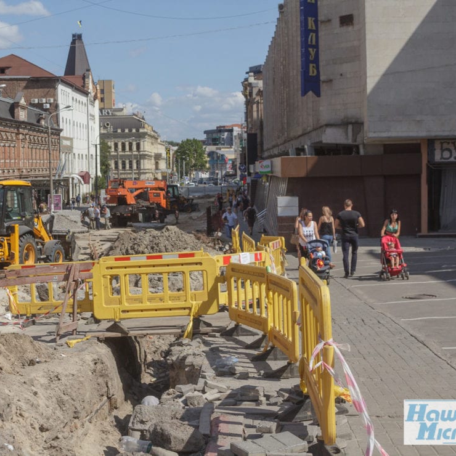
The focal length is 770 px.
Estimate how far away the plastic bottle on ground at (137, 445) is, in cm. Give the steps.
Edge pixels: (119, 441), (150, 450)
Actual size ≈ 32.3 cm
Apparent size = √((150 − 119)² + (450 − 441)²) = 32 px
Depth = focal length × actual size ÷ apparent size = 770 × 32.3 ÷ 32 = 777.2 cm
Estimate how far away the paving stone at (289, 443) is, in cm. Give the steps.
Edge pixels: (273, 433), (304, 452)
Actual size ≈ 28.2 cm
Apparent size = √((304 − 273)² + (452 − 433)²) = 36 px
Depth = focal length × actual size ÷ apparent size = 770 × 28.2 ÷ 36 = 603.2 cm
